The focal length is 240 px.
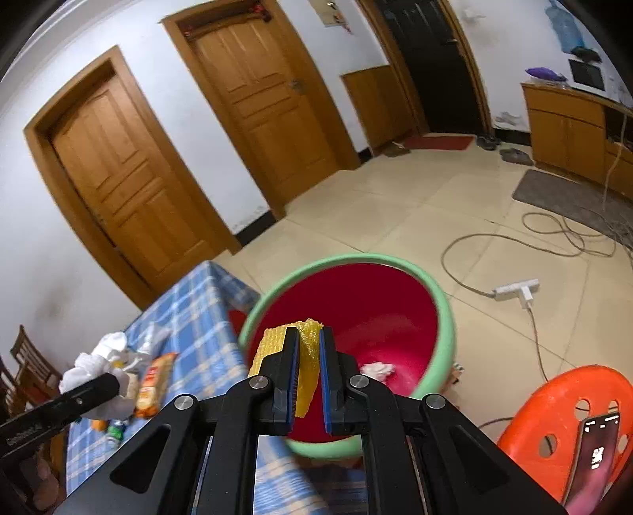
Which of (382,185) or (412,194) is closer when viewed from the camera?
(412,194)

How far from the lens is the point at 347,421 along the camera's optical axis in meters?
0.07

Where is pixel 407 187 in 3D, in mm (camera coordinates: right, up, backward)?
(647, 565, -1493)

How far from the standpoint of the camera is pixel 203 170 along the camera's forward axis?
1.51 m

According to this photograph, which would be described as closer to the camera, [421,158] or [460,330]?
[460,330]

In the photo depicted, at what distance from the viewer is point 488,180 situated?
1159 millimetres

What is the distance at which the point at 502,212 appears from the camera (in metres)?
0.92

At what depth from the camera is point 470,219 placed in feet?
3.31

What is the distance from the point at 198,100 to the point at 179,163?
0.49 meters

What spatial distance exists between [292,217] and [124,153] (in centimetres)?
149.8

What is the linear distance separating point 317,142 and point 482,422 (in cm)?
233.1

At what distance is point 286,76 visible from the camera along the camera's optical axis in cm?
165.8

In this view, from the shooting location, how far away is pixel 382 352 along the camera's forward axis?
417 millimetres

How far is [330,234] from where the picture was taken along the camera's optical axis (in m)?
1.46

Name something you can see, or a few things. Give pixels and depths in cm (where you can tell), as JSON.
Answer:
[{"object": "beige tiled floor", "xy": [396, 205], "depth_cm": 138.7}, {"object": "grey doormat", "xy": [570, 193]}, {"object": "red bin", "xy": [396, 301], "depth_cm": 30.8}, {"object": "white power strip", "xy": [516, 287], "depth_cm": 60.7}, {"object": "orange plastic stool", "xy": [554, 412]}]

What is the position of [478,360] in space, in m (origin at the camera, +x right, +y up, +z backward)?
(0.497, -0.266, -0.568)

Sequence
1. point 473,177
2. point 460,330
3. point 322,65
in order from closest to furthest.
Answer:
point 460,330 → point 473,177 → point 322,65

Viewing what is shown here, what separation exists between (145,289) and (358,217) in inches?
70.80
